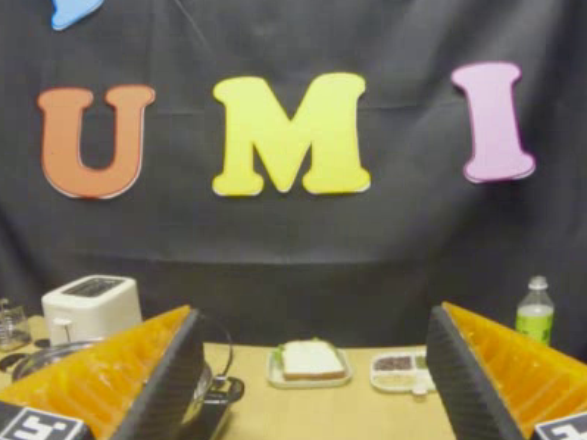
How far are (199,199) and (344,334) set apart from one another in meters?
0.496

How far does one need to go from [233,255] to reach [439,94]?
25.24 inches

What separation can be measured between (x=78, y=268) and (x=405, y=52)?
100.1 cm

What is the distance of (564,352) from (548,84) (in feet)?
2.464

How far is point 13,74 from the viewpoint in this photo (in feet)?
3.352

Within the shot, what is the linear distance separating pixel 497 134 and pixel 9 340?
1158 mm

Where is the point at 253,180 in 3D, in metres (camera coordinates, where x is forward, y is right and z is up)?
(1.094, -0.093, 0.103)

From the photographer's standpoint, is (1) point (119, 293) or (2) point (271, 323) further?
(2) point (271, 323)

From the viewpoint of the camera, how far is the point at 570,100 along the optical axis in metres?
0.969

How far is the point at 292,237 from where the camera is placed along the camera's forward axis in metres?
1.084

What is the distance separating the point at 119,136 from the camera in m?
1.073

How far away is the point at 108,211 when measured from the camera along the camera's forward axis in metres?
1.089

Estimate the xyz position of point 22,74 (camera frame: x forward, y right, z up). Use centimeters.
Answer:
(103.1, -71.6, 39.2)

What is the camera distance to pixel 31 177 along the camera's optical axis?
3.452 feet

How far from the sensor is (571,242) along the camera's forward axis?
39.03 inches

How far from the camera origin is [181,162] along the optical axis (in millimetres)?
1099

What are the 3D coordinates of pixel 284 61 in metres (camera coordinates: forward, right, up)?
(1.078, -0.023, 0.432)

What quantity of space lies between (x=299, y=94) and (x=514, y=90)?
0.517m

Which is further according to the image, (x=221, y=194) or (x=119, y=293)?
(x=221, y=194)

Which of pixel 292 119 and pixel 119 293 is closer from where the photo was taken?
pixel 119 293

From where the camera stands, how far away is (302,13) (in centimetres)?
106.4
